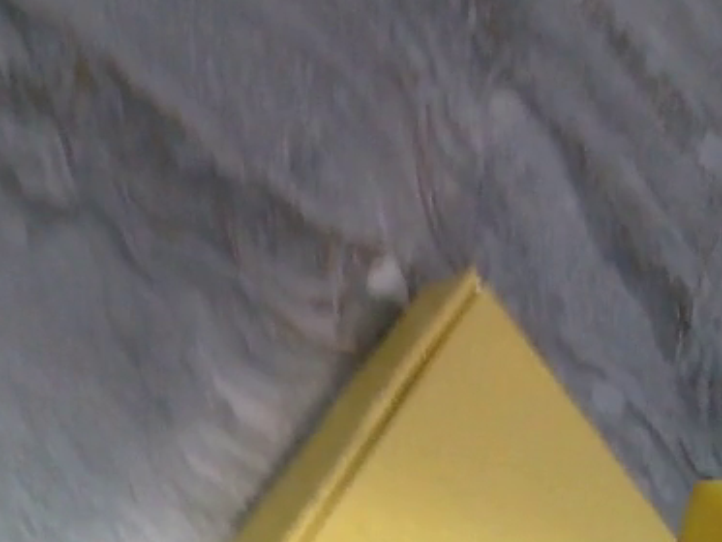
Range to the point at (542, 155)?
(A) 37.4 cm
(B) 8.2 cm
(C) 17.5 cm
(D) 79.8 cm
(A)
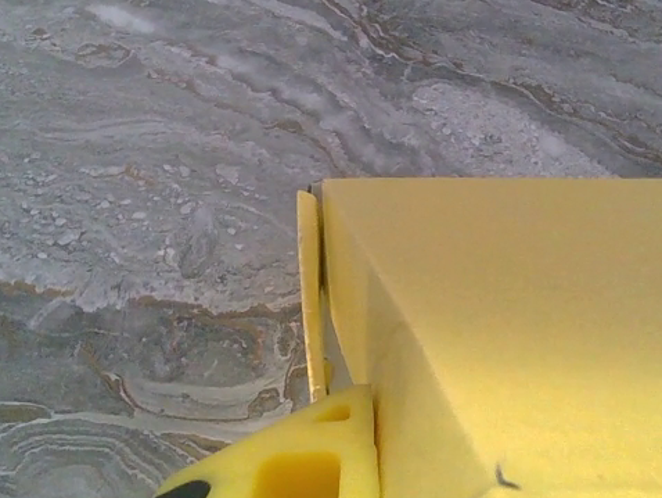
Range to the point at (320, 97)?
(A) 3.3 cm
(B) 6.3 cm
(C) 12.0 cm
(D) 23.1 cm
(D)
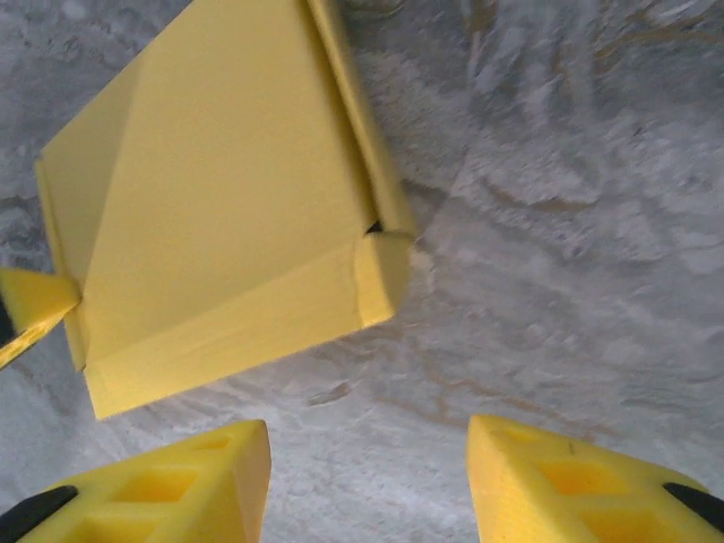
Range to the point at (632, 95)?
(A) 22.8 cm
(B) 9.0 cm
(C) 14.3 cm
(C)
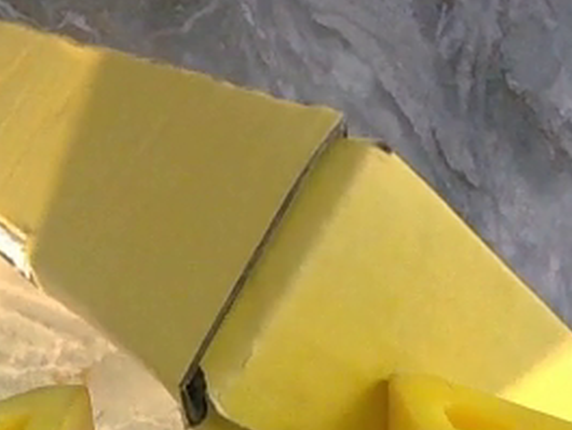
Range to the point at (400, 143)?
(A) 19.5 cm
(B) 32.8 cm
(B)
